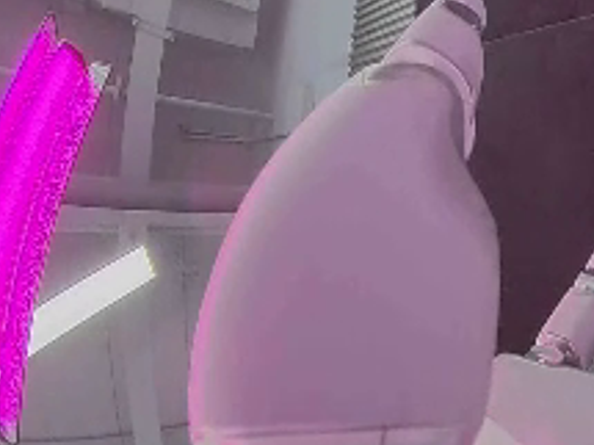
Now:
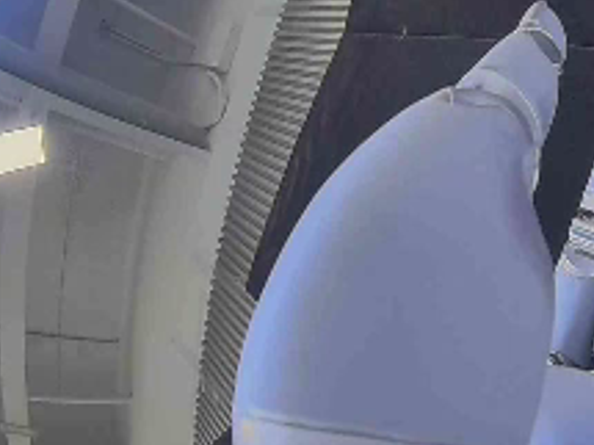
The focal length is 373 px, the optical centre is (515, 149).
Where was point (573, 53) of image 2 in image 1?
out of view
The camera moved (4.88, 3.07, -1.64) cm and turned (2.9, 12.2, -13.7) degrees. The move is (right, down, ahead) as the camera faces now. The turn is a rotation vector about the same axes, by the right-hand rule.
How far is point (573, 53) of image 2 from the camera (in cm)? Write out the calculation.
In image 1: out of view, so can't triangulate
Depth by eye ≈ 77.9 cm
